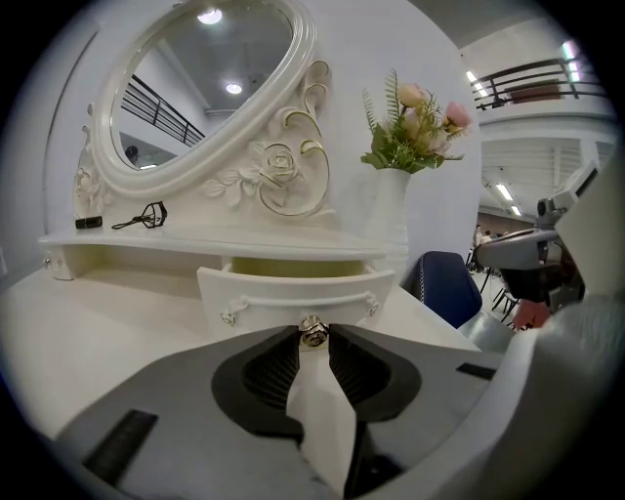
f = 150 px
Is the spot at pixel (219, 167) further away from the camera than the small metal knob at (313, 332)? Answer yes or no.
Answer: yes
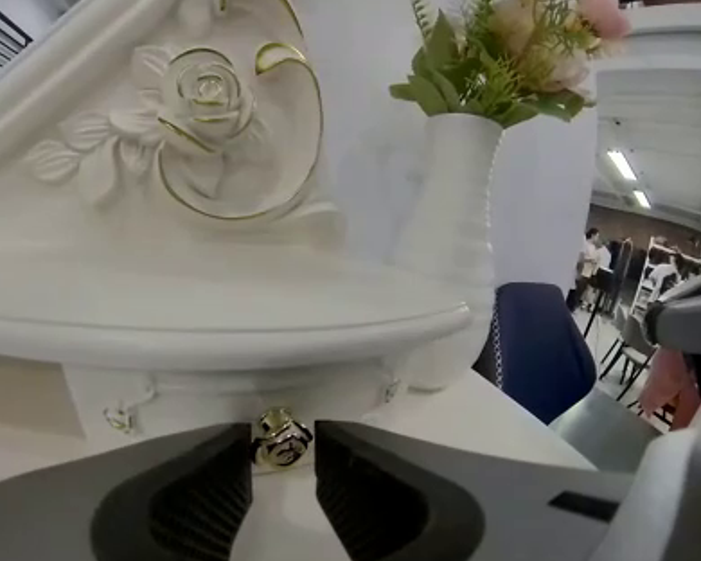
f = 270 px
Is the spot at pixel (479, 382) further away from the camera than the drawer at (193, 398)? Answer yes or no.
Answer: yes
